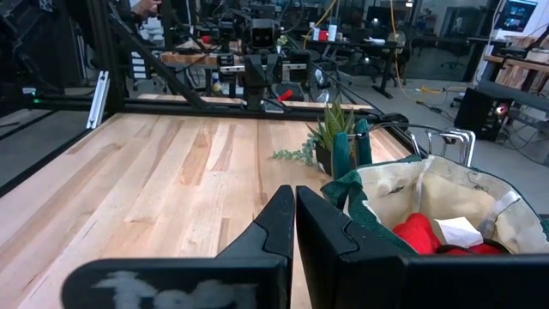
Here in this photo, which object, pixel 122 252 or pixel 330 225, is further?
pixel 122 252

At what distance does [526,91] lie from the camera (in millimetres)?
3101

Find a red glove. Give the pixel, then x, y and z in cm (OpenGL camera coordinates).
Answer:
[422, 233], at (11.9, -6.3, -22.1)

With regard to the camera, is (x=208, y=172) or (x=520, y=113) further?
(x=520, y=113)

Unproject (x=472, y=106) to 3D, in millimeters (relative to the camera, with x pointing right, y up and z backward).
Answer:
(2505, 615, -3478)

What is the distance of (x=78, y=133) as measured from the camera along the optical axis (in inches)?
24.22

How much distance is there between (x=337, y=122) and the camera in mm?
479

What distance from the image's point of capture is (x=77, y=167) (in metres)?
0.483

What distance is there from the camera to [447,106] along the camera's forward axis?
4.372m

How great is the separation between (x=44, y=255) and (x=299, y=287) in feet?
0.968

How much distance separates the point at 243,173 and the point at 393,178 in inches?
12.08

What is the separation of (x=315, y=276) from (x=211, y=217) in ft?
1.106

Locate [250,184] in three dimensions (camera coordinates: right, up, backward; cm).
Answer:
(-3.9, -5.2, -47.8)

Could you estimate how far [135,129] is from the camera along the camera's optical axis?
64.9 centimetres

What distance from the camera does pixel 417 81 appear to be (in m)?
4.719

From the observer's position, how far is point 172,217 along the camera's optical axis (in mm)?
391

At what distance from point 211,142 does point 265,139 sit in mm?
124
